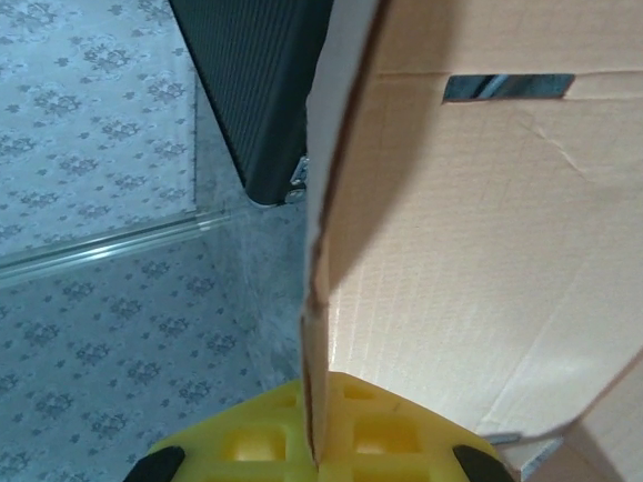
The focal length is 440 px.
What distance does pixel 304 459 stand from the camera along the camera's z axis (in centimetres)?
6.1

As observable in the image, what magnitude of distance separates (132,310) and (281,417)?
741 mm

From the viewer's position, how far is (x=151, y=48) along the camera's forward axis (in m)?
0.51

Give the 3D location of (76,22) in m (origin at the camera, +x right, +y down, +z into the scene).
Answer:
(-0.259, -0.230, 0.445)

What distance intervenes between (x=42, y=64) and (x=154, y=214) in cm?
35.0

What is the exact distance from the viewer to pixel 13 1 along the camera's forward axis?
1.329 ft

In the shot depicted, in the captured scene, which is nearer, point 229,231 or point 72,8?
point 72,8

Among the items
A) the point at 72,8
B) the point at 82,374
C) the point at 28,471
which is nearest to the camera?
the point at 72,8

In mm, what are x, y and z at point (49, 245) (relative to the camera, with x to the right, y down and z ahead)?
(-463, 9, 725)

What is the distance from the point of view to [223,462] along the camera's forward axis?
0.06 metres

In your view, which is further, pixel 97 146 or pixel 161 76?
pixel 97 146

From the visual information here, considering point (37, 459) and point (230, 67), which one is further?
point (37, 459)

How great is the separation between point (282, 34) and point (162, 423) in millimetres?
652

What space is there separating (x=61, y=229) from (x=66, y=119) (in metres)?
0.24

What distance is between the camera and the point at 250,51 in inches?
7.74

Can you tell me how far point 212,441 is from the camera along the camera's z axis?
66 millimetres

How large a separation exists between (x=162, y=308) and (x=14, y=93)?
1.309 feet

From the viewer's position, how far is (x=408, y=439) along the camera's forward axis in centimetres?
7.0

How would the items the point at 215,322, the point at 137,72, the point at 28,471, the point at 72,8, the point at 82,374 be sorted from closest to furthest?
1. the point at 72,8
2. the point at 137,72
3. the point at 28,471
4. the point at 82,374
5. the point at 215,322

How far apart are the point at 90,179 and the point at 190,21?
46.3 centimetres

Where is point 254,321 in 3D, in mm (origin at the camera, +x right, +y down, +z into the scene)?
(-93, 112, 605)

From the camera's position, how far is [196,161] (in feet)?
2.23

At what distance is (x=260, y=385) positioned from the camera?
719 mm
